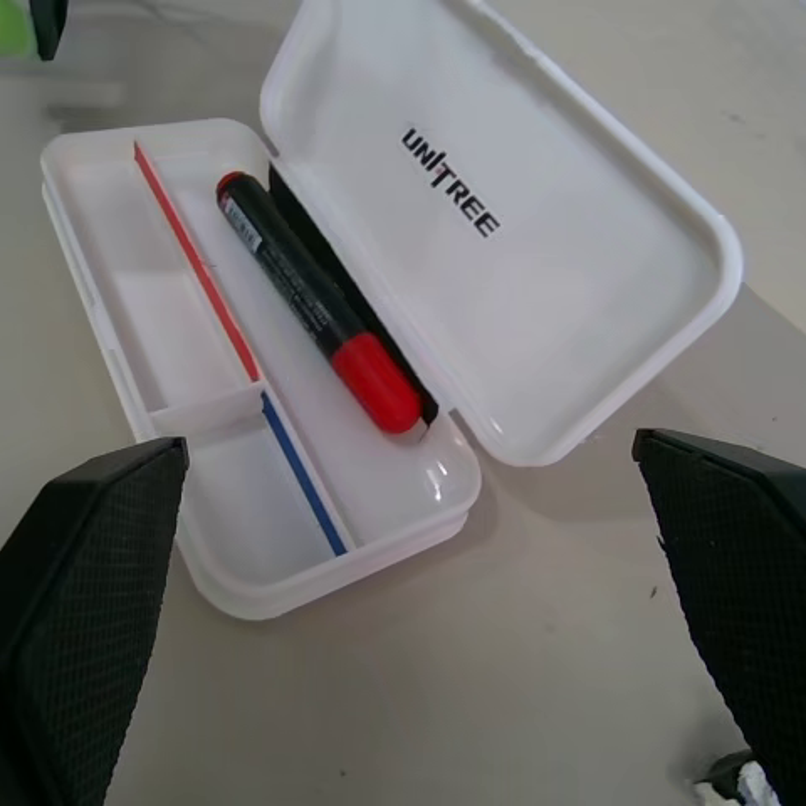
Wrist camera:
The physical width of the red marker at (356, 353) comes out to 15 millimetres.
